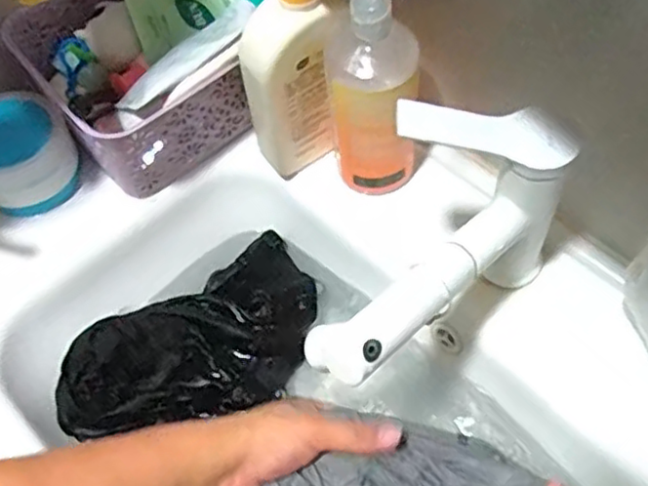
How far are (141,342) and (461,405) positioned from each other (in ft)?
0.889

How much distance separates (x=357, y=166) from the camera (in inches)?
22.25

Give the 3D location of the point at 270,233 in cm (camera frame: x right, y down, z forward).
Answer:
(-5.0, -0.9, 64.3)

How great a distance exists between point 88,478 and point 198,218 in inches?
12.14

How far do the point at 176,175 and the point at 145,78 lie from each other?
0.090 meters

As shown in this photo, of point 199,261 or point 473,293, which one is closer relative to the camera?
point 473,293

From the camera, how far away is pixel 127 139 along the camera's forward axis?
523 millimetres

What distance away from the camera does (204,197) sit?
62.1 cm

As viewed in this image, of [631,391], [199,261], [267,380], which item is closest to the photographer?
[631,391]

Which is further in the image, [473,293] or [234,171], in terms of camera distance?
[234,171]

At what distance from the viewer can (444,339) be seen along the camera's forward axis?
56.2cm

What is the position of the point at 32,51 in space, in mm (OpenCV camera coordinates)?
(-246, -162, 575)

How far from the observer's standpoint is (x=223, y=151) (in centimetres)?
62.7

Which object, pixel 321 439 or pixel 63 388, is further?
pixel 63 388

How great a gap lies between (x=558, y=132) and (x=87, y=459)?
0.319m

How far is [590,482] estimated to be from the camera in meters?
0.510

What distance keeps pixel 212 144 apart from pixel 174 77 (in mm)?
84

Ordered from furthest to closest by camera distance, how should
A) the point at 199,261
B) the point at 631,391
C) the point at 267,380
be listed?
the point at 199,261, the point at 267,380, the point at 631,391

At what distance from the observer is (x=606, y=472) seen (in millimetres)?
506

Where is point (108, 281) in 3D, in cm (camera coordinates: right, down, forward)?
(-18.5, 3.3, 58.6)

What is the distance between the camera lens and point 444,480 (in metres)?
0.440

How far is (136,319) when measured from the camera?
0.565 meters

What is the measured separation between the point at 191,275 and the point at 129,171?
12.5 centimetres
